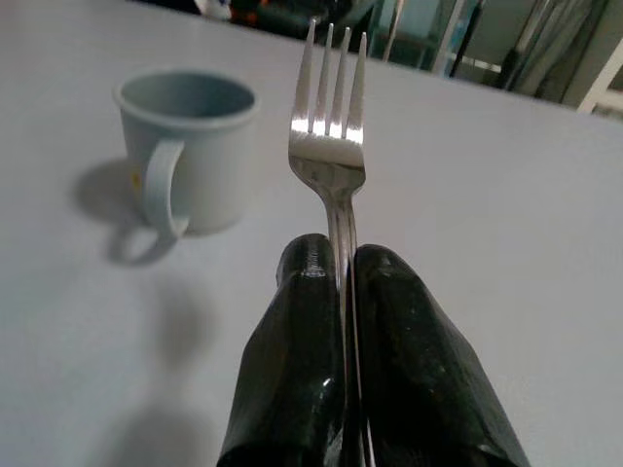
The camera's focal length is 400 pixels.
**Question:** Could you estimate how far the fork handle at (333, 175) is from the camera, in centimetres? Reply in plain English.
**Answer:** The depth is 12.4 cm.

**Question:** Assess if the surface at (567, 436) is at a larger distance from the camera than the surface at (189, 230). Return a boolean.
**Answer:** false

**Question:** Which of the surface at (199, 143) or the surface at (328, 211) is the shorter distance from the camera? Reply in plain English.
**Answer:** Looks like the surface at (328, 211).

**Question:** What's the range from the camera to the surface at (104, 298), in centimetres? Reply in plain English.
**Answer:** Roughly 19.3 cm.

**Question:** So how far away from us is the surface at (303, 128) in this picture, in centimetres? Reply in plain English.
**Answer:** It's roughly 13.4 cm from the lens.

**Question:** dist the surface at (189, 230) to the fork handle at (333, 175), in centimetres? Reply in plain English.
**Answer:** ~14.1 cm

